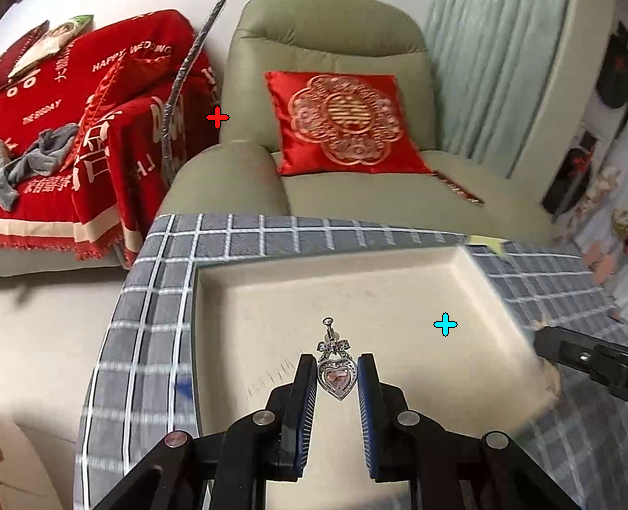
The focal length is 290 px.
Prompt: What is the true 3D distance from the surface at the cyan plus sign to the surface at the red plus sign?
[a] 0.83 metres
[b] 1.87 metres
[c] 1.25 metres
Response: c

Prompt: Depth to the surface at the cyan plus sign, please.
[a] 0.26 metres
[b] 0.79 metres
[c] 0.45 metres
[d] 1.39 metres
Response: a

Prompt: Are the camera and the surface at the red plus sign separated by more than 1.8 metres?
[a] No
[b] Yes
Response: a

